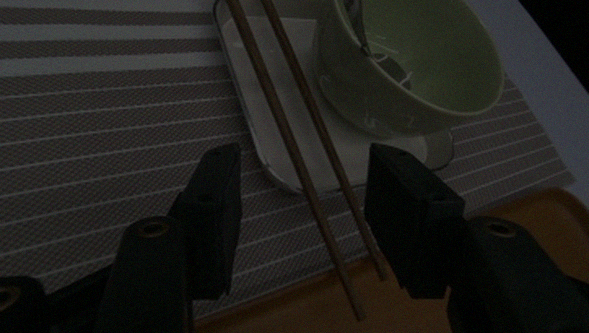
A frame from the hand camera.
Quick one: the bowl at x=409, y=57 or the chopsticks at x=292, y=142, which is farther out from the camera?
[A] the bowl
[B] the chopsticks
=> [A] the bowl
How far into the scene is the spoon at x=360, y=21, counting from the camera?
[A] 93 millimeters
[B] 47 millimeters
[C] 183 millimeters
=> [C] 183 millimeters
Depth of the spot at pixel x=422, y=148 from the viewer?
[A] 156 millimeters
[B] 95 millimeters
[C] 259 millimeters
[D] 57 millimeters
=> [C] 259 millimeters
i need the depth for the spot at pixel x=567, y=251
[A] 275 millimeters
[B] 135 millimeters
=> [A] 275 millimeters
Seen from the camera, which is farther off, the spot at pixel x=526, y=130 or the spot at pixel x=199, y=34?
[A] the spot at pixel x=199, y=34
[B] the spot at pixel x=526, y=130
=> [B] the spot at pixel x=526, y=130
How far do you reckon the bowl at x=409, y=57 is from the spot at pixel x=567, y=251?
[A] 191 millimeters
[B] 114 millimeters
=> [A] 191 millimeters
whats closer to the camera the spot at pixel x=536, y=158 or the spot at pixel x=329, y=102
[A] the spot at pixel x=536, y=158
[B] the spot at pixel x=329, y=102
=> [B] the spot at pixel x=329, y=102
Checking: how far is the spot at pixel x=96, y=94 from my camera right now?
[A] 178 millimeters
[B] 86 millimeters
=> [A] 178 millimeters
